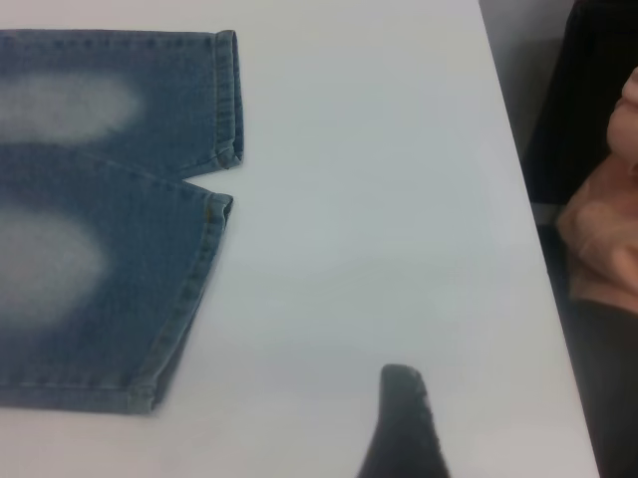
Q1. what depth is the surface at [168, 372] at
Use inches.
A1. 16.8

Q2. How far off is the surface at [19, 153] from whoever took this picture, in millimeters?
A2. 532

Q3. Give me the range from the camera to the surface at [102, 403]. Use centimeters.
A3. 41.2

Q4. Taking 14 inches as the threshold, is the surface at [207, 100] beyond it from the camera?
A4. Yep

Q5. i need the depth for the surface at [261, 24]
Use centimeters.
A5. 64.9

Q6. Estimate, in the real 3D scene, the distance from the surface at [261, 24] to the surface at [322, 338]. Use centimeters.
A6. 37.2

